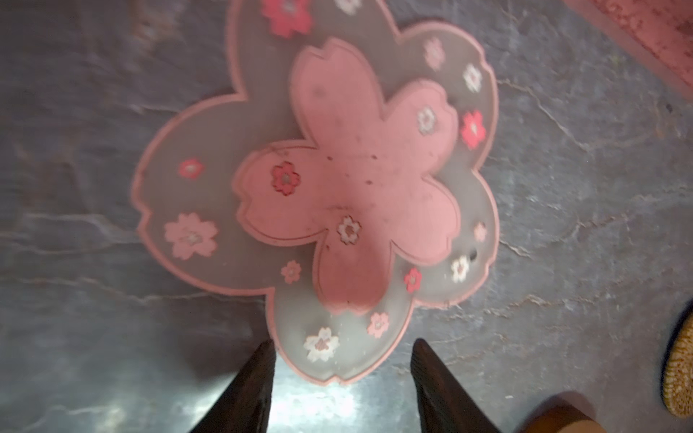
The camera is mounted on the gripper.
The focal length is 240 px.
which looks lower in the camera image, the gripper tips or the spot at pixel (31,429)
the spot at pixel (31,429)
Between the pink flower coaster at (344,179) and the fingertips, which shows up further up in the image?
the pink flower coaster at (344,179)
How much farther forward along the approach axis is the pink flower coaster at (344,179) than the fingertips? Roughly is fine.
about 3 cm
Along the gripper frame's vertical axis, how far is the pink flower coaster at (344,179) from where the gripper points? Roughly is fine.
6 cm up
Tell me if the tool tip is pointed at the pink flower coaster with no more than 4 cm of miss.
no
